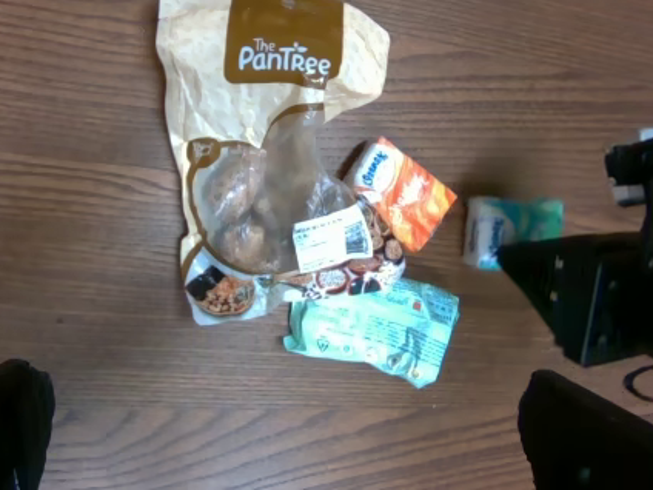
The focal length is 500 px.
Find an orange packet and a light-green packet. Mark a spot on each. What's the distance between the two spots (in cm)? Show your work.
Orange packet: at (404, 193), depth ≈ 34.9 cm
Light-green packet: at (373, 327), depth ≈ 34.4 cm
Gap in the image plane ≈ 9.5 cm
Depth gap = 34.9 − 34.4 = 0.5 cm
Total distance = √(gap in the image plane² + depth gap²) = √(9.5² + 0.5²) = 9.5 cm
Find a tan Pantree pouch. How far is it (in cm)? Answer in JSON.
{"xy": [265, 136], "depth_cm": 31.2}
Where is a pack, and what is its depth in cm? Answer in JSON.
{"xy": [515, 228], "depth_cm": 36.2}
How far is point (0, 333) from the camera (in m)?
0.312
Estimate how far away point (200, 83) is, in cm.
29.7
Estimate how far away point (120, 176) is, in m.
0.330
